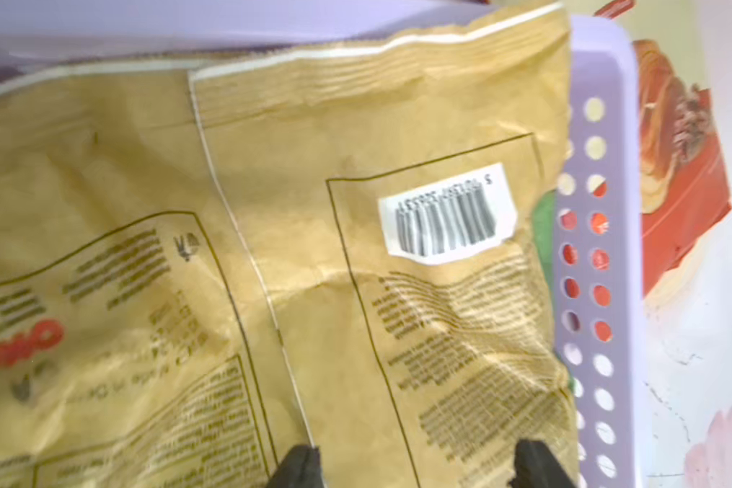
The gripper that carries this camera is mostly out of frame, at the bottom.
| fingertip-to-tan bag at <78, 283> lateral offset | 7.5 cm left |
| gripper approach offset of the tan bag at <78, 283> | 2.5 cm |
